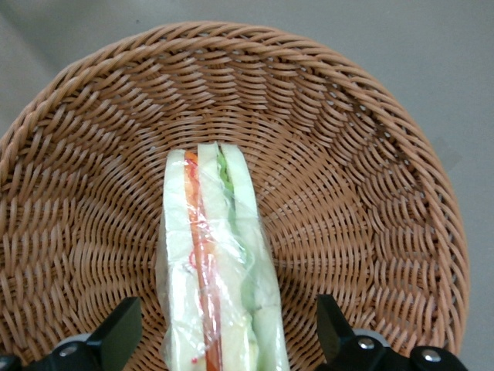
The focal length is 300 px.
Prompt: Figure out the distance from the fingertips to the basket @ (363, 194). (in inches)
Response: 4.5 in

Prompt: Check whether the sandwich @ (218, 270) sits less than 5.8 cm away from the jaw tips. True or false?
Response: True

